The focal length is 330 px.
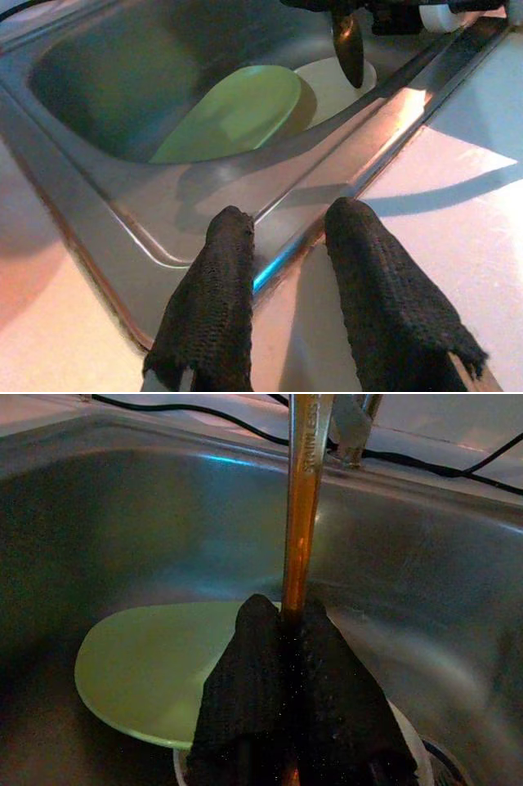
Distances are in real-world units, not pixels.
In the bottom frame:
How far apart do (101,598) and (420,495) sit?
0.320m

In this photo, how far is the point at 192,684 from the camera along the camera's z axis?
25.4cm

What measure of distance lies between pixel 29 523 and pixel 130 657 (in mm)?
123

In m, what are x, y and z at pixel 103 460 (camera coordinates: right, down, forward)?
(-0.130, -0.103, 0.269)

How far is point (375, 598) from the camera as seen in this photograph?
1.205 ft

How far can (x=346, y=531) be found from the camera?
33.5cm

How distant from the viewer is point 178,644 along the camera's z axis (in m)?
0.291

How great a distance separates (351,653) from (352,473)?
0.296 metres

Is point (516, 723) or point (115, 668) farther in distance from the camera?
point (516, 723)

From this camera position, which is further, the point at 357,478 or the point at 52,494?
the point at 357,478

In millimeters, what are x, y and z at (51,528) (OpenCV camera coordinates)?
(-152, -41, 234)

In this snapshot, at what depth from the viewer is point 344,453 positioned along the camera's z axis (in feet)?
1.061

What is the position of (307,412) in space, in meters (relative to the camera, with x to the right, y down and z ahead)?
(0.010, -0.037, 0.069)

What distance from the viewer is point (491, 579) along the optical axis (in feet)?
1.038

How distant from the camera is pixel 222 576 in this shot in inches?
14.22

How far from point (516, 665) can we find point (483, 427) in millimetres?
253

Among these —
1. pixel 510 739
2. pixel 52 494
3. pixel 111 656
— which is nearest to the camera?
pixel 52 494

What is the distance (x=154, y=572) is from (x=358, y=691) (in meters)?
0.304

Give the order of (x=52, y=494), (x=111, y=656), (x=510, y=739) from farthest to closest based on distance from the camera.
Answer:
(x=510, y=739) → (x=111, y=656) → (x=52, y=494)

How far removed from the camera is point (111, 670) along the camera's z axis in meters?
0.252

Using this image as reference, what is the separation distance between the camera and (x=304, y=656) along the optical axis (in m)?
0.070

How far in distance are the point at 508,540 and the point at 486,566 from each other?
0.029 meters

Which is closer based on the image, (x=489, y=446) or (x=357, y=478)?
(x=357, y=478)
